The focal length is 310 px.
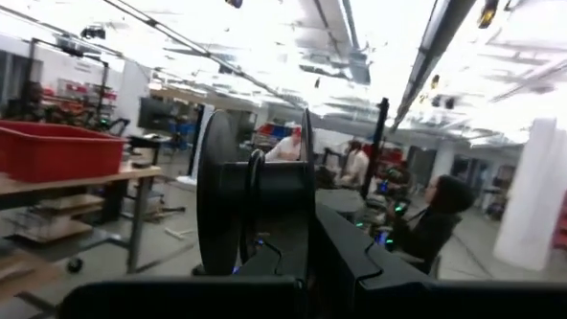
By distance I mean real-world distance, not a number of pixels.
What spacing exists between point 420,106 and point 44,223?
16.477ft

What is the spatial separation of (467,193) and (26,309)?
3.00 metres

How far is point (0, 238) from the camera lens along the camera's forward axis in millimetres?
1765

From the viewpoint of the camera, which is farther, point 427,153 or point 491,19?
point 427,153

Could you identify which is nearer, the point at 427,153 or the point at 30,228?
the point at 30,228

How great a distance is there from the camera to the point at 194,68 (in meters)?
5.37

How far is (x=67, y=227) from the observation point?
84.71 inches

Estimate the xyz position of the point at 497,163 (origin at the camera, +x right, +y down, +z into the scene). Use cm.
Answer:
(328.6, 6.0, 476.3)

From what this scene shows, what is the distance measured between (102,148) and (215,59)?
4163 mm

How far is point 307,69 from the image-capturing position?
5296 mm

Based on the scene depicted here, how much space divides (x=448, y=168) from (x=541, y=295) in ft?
18.09

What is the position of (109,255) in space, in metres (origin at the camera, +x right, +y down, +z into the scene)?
(-1.575, 0.867, 2.748)

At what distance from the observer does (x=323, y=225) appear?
8.6 cm

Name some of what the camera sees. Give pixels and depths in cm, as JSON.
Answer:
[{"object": "spool", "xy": [260, 195], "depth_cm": 11.9}]

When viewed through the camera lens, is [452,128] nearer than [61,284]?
No

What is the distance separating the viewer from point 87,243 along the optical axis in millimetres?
2118

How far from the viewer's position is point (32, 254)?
174.3cm

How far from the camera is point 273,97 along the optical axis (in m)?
5.41
